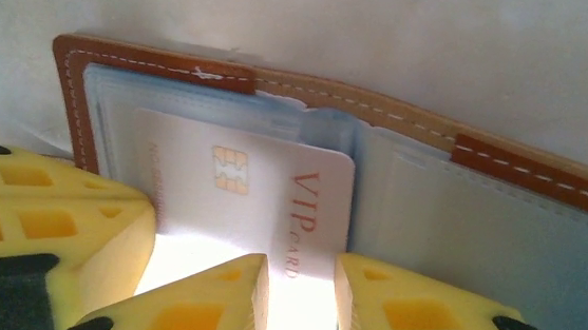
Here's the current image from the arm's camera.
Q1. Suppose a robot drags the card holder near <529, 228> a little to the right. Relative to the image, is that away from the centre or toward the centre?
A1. away from the centre

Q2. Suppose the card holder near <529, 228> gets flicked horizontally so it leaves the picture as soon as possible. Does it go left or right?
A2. right

